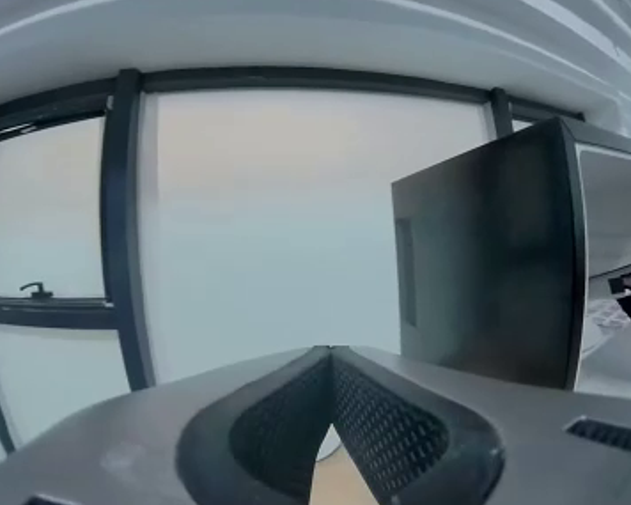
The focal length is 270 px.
the point at (482, 107) camera range: 108.0 centimetres
nearer to lens (the point at (413, 167) / the point at (482, 286)): the point at (482, 286)
camera proximity the point at (124, 84) vs the point at (525, 236): the point at (525, 236)
the point at (371, 11) camera distance: 64.9 centimetres
the point at (482, 286) / the point at (525, 236) distance: 8.6 centimetres
the point at (362, 410) observed depth: 9.4 centimetres
